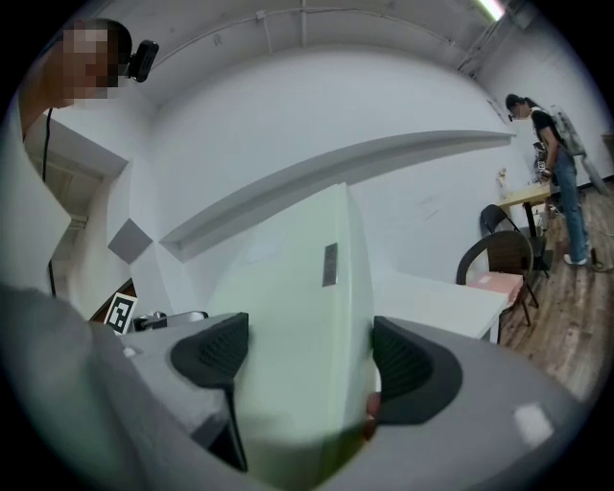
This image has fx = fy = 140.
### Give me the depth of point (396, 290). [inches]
23.4 in

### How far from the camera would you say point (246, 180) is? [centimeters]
66.1 cm

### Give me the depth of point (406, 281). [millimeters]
622 mm

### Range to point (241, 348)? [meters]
0.074 m

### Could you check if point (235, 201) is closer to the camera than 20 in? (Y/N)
N

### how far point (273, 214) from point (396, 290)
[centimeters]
75.3 cm

